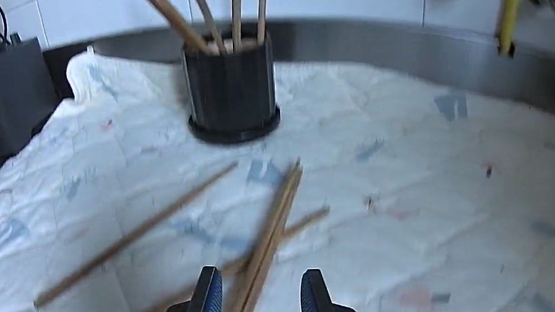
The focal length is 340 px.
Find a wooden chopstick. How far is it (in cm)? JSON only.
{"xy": [197, 191], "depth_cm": 32.6}
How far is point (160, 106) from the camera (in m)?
0.487
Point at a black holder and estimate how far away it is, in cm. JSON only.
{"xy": [234, 108], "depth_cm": 36.3}
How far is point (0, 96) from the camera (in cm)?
39.0
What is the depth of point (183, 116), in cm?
45.1
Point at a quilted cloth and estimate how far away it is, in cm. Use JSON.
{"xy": [470, 230], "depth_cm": 25.1}
